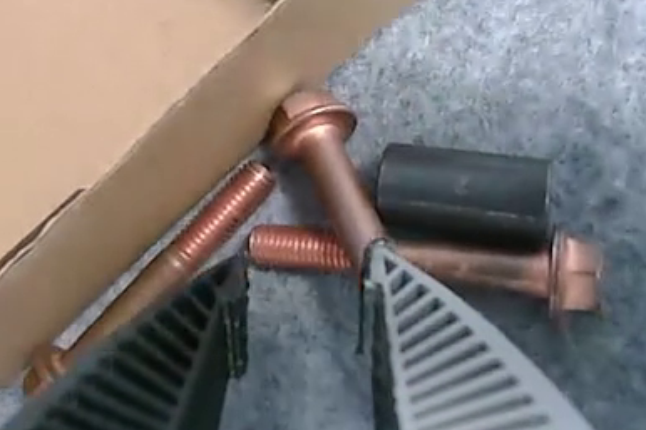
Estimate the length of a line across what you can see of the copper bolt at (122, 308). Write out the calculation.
True span: about 7.5 cm
Edges: (29, 394), (271, 173)
Span in the image = sqrt((271 - 29)^2 + (394 - 173)^2) = 328 px
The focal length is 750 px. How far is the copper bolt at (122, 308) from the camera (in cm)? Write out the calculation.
Depth = focal length * true span / span in the image = 750 * 7.5 / 328 = 17.1 cm
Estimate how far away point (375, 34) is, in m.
0.18
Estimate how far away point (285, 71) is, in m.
0.16
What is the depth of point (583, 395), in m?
0.15
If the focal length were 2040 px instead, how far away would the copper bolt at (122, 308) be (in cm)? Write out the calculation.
Depth = focal length * true span / span in the image = 2040 * 7.5 / 328 = 46.6 cm
